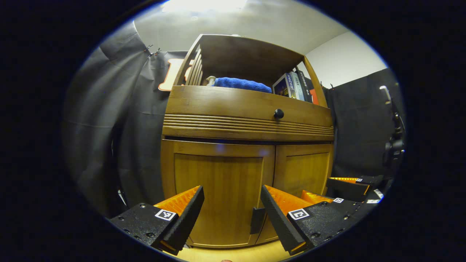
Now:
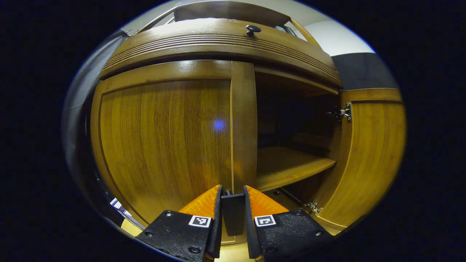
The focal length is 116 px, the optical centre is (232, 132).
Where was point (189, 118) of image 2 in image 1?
[242, 177]
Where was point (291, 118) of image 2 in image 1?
hidden
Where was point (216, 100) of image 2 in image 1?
[256, 168]
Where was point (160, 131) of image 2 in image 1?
[226, 183]
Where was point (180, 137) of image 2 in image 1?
[237, 185]
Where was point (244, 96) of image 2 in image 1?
[269, 165]
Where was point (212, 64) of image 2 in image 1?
[255, 148]
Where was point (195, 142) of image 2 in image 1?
[243, 187]
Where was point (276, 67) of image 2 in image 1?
[288, 143]
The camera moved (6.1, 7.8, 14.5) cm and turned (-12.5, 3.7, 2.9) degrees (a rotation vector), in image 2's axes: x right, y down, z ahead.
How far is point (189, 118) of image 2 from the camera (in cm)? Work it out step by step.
In image 1: (242, 177)
Lens distortion: too large to triangulate
Estimated depth: about 12.8 cm
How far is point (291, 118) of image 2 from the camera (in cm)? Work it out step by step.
In image 1: hidden, so can't triangulate
Estimated depth: about 42.0 cm
